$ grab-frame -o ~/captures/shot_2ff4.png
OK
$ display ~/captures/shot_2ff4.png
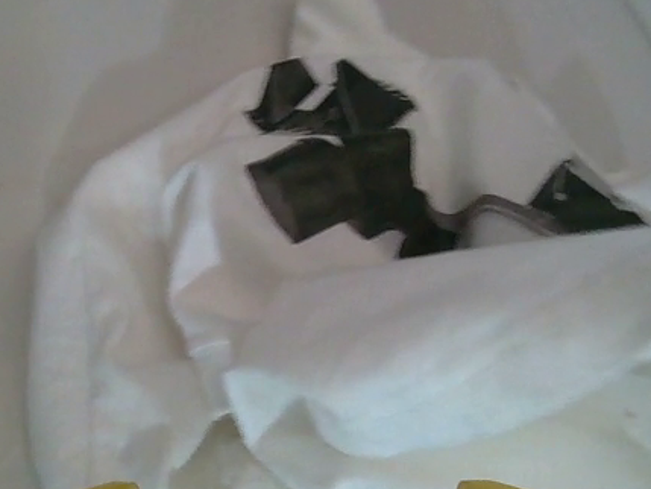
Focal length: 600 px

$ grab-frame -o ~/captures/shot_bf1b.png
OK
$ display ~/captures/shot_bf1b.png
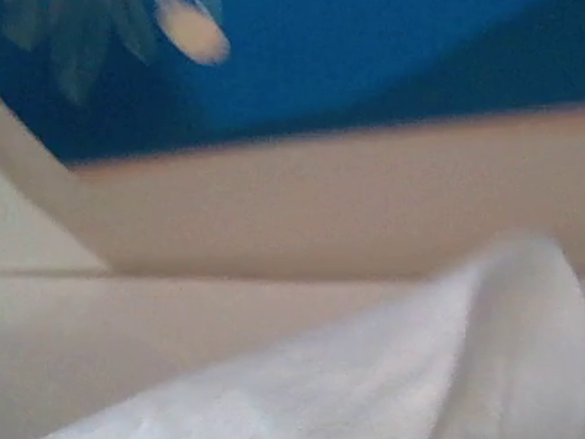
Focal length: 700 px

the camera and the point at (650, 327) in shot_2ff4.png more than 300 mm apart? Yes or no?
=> no
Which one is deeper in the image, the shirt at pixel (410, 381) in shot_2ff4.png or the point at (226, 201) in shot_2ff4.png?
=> the point at (226, 201) in shot_2ff4.png
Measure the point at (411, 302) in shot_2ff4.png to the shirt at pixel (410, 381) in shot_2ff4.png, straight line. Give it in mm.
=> about 18 mm
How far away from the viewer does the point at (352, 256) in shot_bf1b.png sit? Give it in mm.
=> about 532 mm
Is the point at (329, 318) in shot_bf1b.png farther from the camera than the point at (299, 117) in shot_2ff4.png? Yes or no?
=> yes
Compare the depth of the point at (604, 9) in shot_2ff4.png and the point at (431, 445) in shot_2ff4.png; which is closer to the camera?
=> the point at (431, 445) in shot_2ff4.png
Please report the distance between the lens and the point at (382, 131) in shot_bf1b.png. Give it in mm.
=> about 426 mm
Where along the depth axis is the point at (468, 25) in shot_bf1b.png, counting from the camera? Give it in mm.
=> about 352 mm
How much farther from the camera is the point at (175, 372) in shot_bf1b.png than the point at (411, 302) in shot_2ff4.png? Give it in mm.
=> 419 mm
